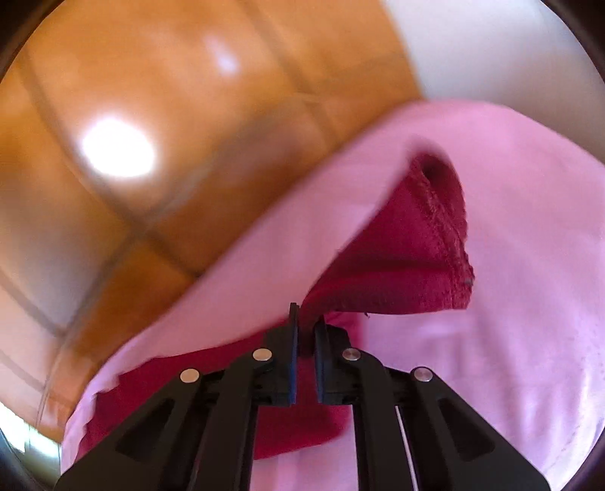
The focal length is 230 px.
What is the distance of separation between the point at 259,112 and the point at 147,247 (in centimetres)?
34.7

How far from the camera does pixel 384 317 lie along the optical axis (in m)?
0.204

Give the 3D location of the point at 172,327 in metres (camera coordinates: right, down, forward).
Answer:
(-0.222, 0.132, 0.346)

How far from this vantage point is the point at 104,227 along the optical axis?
0.329 meters

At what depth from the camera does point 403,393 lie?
0.060 m

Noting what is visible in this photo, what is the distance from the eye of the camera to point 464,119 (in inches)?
12.26

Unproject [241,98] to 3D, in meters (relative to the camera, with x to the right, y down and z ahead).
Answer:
(-0.113, -0.285, 0.359)

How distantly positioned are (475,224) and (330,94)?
41.7 cm

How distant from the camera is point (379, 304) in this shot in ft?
0.299

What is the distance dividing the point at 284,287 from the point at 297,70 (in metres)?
0.425

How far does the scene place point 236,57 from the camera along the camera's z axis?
0.307 meters

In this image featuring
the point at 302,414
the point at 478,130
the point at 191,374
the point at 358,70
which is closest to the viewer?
the point at 191,374

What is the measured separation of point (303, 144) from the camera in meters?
0.471

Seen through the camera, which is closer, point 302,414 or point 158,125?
point 302,414

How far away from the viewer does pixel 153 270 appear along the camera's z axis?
42.4cm

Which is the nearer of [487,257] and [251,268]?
[487,257]

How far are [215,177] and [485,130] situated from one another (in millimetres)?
514

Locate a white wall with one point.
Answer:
[492, 45]
